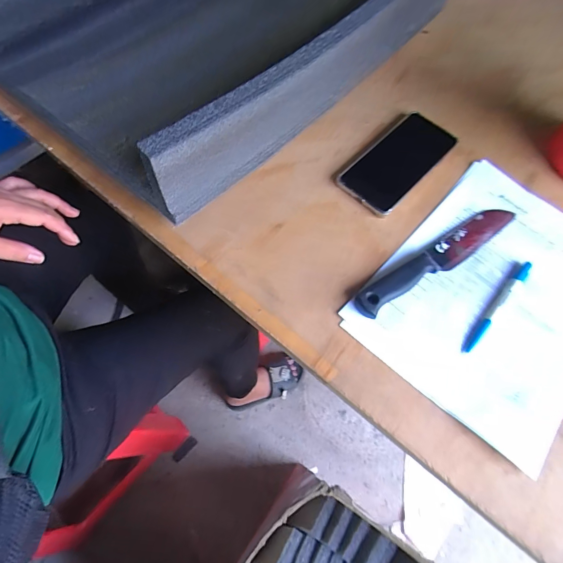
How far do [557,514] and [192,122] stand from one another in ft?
1.530

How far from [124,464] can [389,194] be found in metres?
1.021

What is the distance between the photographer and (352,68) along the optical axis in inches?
18.08

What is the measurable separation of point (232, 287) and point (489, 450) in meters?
0.287

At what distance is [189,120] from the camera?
31.8cm

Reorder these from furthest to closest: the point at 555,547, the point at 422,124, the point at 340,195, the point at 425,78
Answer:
the point at 425,78, the point at 422,124, the point at 340,195, the point at 555,547

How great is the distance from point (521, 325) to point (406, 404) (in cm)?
15.1

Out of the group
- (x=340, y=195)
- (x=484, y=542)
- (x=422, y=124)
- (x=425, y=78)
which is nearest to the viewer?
(x=340, y=195)

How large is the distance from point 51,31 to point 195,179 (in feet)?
1.152

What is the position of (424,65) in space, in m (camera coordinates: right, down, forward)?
(0.222, -0.335, 0.542)

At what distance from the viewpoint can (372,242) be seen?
405 mm

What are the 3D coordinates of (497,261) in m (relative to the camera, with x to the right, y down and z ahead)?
(0.246, -0.023, 0.398)

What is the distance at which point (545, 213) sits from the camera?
1.435ft

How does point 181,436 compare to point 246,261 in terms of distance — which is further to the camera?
point 181,436

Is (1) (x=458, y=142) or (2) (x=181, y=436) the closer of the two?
(1) (x=458, y=142)

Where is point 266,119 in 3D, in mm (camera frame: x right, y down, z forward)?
(-16, -172, 372)

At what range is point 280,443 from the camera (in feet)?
3.267

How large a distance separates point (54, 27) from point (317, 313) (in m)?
0.523

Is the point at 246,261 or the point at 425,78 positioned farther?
the point at 425,78

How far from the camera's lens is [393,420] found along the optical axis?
324 mm

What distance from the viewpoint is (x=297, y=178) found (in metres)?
0.438

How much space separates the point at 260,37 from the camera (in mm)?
520

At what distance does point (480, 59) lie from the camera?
0.539 meters
